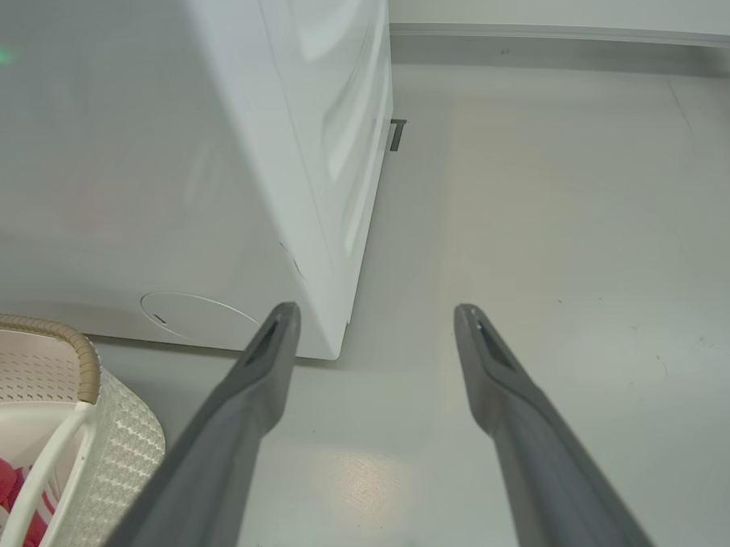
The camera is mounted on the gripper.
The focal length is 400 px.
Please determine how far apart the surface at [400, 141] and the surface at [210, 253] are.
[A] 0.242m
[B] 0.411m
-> B
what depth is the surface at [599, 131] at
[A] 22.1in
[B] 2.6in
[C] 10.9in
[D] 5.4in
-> A
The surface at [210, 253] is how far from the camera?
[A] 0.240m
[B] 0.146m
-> A
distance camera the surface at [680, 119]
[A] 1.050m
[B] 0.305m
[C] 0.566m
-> C
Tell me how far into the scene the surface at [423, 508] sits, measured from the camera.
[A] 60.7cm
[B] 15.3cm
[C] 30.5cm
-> C
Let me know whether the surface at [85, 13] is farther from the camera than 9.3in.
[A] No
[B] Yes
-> A
